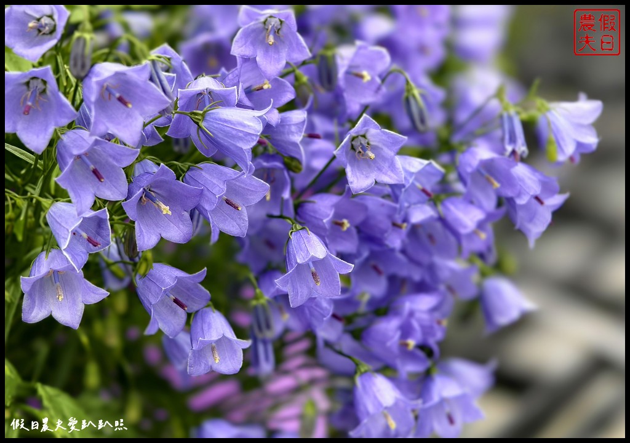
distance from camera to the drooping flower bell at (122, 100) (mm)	297
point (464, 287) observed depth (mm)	433
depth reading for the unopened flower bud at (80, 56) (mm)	309
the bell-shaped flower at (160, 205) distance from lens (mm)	312
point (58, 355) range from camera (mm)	415
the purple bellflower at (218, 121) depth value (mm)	311
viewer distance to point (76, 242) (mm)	305
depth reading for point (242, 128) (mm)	311
